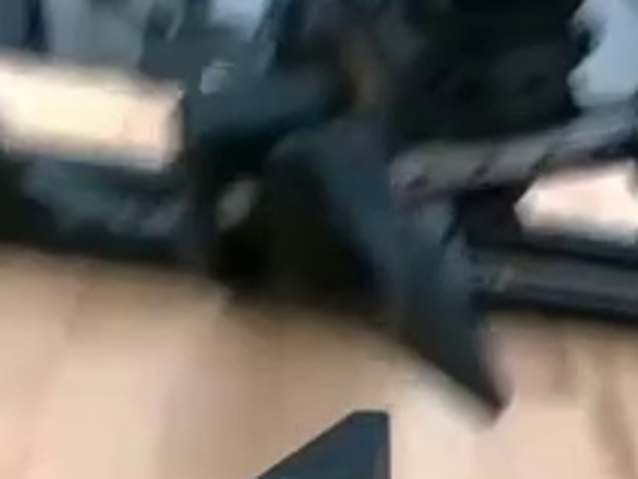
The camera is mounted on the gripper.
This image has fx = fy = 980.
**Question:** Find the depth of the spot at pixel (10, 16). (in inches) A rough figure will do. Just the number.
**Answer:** 71

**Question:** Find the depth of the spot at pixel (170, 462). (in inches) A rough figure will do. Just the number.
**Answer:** 15

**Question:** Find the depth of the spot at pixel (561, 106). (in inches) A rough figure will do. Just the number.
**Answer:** 11

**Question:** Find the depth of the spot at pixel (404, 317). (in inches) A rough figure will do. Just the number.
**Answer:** 9

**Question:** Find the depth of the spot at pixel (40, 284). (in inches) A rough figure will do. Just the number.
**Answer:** 18

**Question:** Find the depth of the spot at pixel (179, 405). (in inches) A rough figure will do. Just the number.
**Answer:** 16

